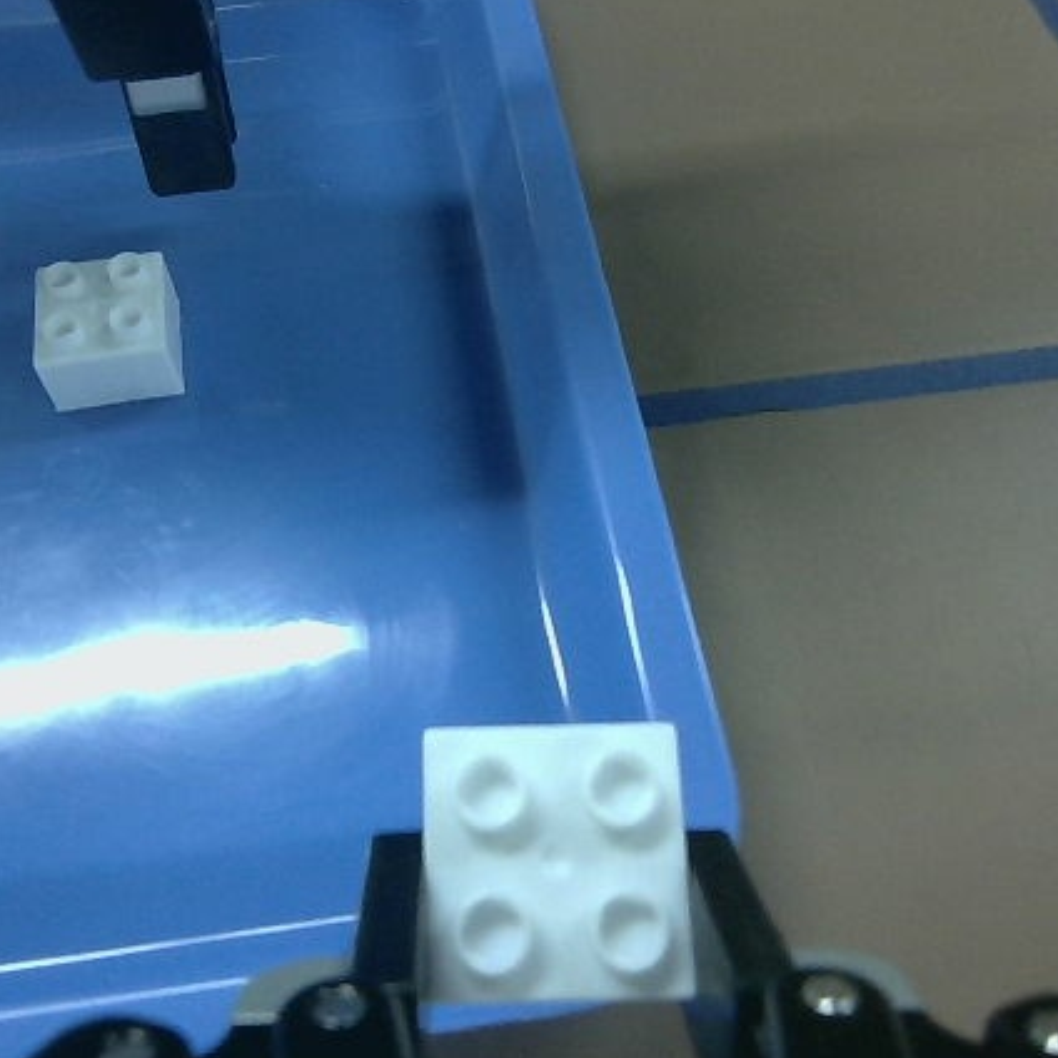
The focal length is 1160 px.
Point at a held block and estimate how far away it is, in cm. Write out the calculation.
Position in the image: (555, 864)
Opposite edges: (550, 727), (558, 1001)
Size in pixels = sqrt((558 - 550)^2 + (1001 - 727)^2) = 274 px
Physical size ≈ 3.1 cm
Distance = focal length * physical size / size in pixels = 1160 * 3.1 / 274 = 13.1 cm
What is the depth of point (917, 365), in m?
0.296
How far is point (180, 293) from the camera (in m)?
0.313
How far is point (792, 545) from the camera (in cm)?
27.0
